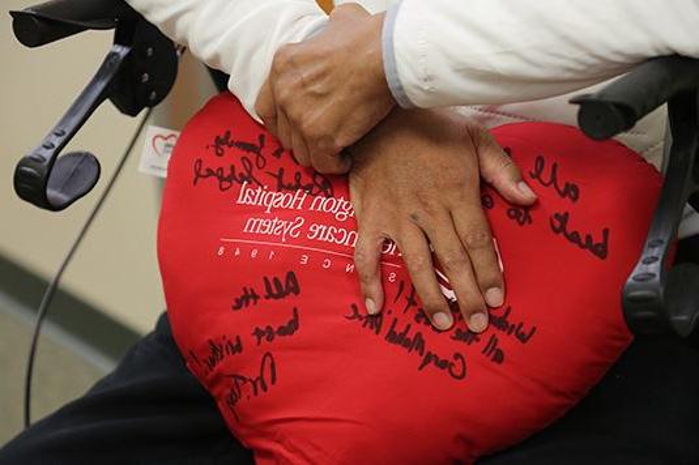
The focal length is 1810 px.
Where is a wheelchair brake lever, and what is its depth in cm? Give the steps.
Position in the image: (73, 166)
Edges: (37, 205), (120, 45)
Apparent size = √((120 - 37)² + (205 - 45)²) = 180 px
True size ≈ 15.0 cm
Depth = focal length × true size / apparent size = 1810 × 15.0 / 180 = 150.8 cm
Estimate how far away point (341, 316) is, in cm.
142.1
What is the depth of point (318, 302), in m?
1.433
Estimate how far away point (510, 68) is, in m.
1.318
